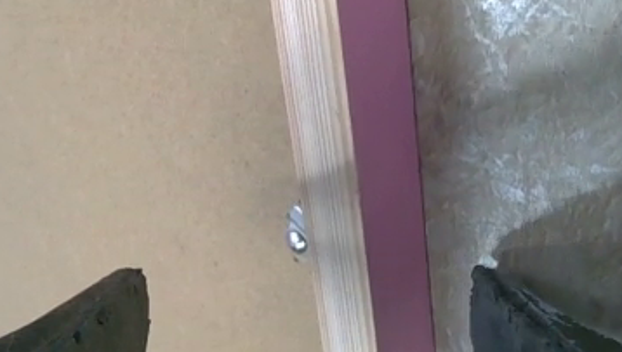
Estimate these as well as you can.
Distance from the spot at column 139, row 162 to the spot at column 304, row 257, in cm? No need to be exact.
6 cm
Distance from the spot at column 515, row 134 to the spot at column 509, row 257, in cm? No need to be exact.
3 cm
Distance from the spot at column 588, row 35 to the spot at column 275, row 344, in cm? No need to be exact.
12 cm
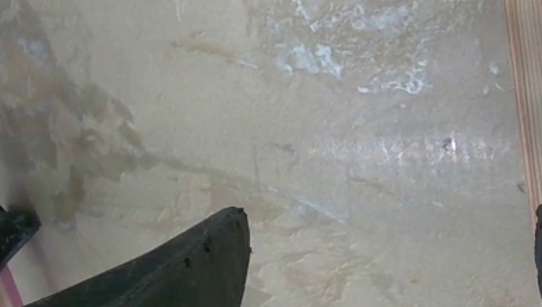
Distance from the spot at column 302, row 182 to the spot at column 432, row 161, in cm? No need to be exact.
6 cm
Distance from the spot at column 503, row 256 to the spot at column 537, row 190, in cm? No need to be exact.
3 cm
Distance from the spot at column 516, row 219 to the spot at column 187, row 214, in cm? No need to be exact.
16 cm
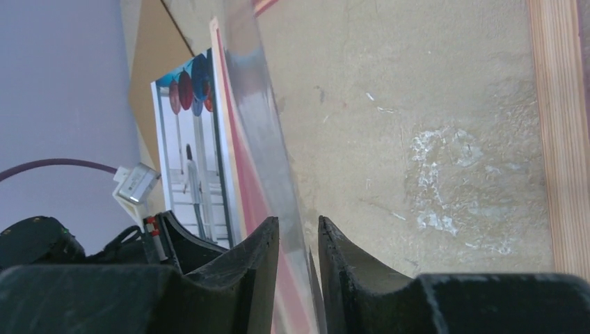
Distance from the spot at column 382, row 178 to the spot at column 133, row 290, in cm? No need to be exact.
23 cm
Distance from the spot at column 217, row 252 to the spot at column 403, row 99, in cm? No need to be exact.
28 cm
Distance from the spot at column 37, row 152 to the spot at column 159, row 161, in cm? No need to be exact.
26 cm
